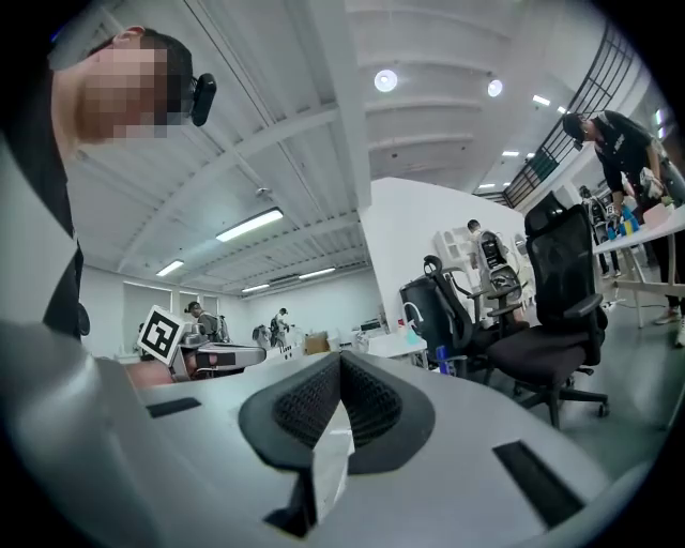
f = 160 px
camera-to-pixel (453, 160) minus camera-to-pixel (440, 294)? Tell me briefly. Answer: Estimated 3.82m.
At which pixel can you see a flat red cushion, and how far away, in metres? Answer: I don't see any flat red cushion in this image.
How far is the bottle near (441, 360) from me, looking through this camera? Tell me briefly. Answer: Roughly 0.47m.
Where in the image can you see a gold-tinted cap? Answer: No gold-tinted cap in view, so I can't say.
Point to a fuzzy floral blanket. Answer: There isn't a fuzzy floral blanket in this view.
